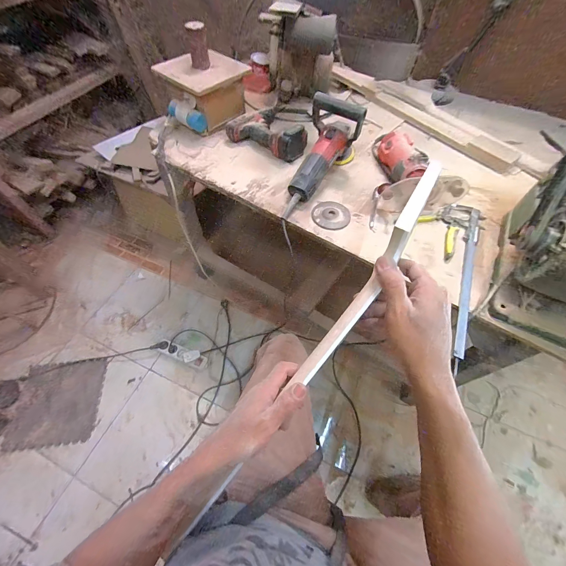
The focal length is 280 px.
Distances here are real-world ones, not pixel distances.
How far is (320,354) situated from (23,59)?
5.777ft

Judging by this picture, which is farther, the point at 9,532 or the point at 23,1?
the point at 23,1

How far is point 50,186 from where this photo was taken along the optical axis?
1396mm

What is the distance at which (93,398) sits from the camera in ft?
3.505

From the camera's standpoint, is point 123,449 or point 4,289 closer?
point 123,449

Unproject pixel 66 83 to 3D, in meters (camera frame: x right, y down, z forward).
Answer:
(-1.060, -0.977, 1.351)

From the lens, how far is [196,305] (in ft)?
4.192

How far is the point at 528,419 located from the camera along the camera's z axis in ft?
3.443

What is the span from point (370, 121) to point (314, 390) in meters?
0.970

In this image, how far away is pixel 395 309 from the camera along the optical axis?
0.282 metres

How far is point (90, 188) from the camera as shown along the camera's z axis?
1.518 m

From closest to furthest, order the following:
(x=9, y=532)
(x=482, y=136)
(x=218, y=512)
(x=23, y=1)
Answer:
(x=218, y=512) → (x=482, y=136) → (x=9, y=532) → (x=23, y=1)

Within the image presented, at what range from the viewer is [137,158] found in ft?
4.270

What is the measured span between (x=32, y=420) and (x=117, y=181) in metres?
1.097

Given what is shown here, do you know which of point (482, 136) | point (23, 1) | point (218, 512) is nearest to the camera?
point (218, 512)

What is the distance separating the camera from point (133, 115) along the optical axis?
167.8 centimetres

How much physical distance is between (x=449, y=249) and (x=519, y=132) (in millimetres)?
588

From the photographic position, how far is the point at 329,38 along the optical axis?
0.638 m

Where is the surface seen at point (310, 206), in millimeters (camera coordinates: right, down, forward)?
(65, -182, 653)

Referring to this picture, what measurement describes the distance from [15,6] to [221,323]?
148.6cm

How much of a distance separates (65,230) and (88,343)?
726 mm

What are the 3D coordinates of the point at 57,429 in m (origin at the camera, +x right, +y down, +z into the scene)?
(-0.833, 0.539, 1.017)

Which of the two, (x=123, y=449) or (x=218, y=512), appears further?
(x=123, y=449)
